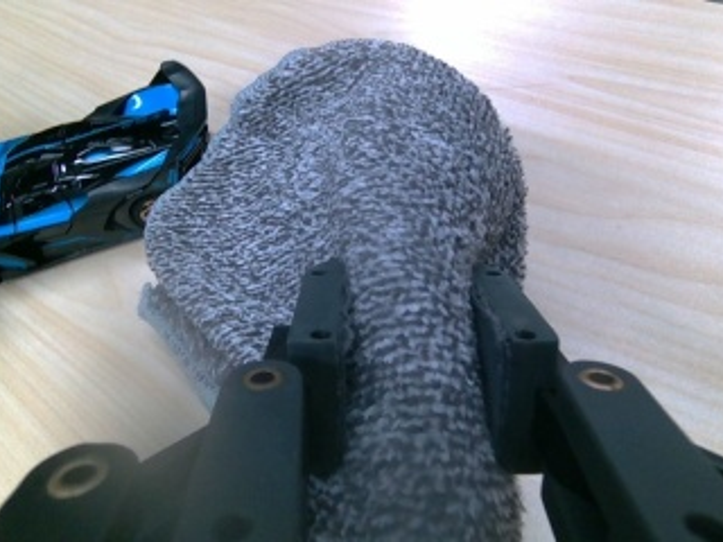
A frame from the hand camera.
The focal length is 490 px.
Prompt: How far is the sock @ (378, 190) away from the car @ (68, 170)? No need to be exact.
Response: roughly 6 inches

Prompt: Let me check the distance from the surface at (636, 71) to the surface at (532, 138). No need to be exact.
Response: roughly 2 inches

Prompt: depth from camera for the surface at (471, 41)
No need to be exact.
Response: roughly 9 inches

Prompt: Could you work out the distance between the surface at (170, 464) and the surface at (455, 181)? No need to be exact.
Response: roughly 3 inches

